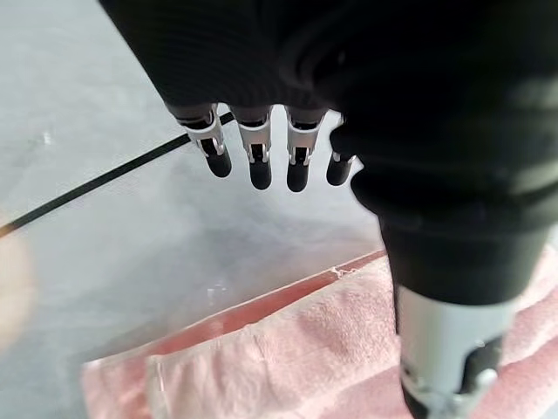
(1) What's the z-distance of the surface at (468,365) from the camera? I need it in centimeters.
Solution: Somewhere near 7.0 centimeters.
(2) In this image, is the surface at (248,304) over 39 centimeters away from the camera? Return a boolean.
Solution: false
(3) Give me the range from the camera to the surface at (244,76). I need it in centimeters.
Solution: I'd estimate 6.5 centimeters.
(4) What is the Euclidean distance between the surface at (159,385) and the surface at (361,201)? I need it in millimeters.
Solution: Roughly 213 millimeters.
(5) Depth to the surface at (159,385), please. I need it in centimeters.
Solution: The depth is 20.4 centimeters.
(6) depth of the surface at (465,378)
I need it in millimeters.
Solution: Close to 73 millimeters.
